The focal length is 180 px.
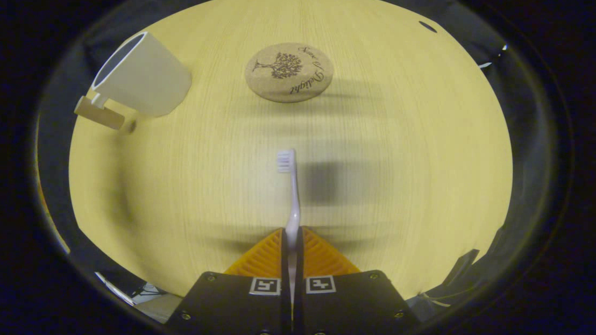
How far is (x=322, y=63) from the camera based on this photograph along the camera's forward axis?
6.23 inches

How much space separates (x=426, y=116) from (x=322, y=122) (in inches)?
5.29

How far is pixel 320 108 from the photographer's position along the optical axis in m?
0.158

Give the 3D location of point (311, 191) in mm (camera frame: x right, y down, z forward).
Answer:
(12, 24, 152)

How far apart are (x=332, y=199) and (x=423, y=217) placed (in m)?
0.115

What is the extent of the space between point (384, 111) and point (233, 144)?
16.0cm

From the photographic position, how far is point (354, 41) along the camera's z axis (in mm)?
166

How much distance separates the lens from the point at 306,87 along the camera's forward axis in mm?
155

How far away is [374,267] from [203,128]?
251mm

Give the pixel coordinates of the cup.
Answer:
[141,80]

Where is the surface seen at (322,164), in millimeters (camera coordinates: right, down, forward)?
(22, -3, 154)

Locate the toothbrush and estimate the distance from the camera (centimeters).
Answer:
(295, 216), 14.7 centimeters

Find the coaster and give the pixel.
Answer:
(289, 72)

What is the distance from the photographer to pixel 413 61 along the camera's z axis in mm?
163

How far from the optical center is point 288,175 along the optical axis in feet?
0.503

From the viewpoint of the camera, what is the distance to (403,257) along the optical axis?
14.5 centimetres

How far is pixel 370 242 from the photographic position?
0.148 meters
